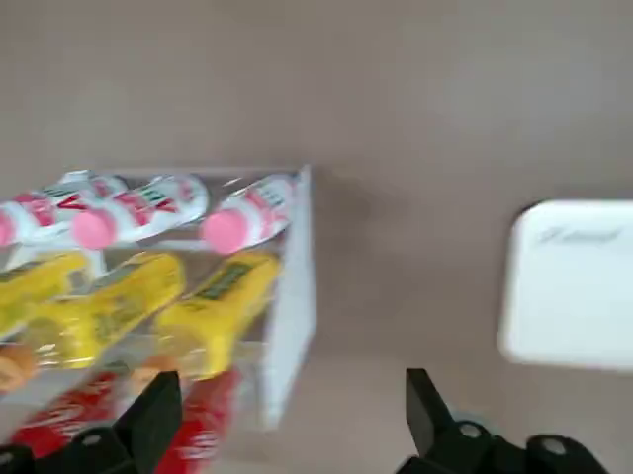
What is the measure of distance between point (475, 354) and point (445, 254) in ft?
0.51

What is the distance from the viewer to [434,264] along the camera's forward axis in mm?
518

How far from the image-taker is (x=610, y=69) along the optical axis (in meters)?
0.42

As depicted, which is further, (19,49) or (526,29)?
(19,49)

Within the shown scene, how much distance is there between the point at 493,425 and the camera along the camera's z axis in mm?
567

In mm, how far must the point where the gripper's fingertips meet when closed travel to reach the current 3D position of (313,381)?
481

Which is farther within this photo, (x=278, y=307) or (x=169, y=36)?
(x=169, y=36)

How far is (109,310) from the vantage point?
0.35m

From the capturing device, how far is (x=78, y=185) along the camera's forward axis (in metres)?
0.50

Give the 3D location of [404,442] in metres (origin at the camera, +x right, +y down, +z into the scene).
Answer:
(0.137, 0.325, 0.605)

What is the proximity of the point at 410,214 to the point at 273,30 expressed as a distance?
29.2 cm

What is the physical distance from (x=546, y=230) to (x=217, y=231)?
40.1 centimetres

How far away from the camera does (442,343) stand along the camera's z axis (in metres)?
0.55

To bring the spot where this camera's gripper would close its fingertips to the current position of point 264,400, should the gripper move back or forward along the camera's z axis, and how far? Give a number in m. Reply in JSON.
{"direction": "forward", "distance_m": 0.209}

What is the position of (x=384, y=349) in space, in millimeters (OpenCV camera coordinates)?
(98, 164, 566)

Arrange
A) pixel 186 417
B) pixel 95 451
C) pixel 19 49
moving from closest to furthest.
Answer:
1. pixel 95 451
2. pixel 186 417
3. pixel 19 49

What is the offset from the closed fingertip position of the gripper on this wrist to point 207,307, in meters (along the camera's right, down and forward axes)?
(-0.084, 0.003, 0.163)

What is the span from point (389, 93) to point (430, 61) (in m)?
0.06

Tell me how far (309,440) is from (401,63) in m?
0.59

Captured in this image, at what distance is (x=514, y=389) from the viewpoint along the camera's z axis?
546mm

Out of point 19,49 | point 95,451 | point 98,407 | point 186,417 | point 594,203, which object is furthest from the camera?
point 19,49

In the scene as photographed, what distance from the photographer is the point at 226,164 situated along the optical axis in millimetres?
533

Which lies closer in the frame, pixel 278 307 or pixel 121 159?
pixel 278 307

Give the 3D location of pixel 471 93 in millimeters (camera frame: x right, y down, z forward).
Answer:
(183, -174, 454)

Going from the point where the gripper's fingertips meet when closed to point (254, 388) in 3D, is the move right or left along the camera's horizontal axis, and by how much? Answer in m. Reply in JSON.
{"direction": "left", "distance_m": 0.052}

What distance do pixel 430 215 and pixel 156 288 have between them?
348 millimetres

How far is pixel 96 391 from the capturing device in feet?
1.18
